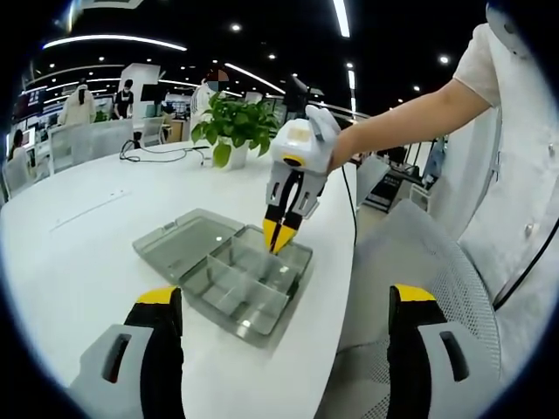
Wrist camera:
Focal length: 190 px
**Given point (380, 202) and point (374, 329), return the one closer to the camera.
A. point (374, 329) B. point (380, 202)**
A.

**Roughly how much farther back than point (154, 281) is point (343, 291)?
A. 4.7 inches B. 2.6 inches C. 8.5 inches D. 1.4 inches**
B.

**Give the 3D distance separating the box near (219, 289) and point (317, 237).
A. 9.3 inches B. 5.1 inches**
A.

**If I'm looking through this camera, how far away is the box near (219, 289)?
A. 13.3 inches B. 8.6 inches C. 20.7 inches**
B.

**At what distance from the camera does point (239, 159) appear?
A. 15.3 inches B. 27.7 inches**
B.

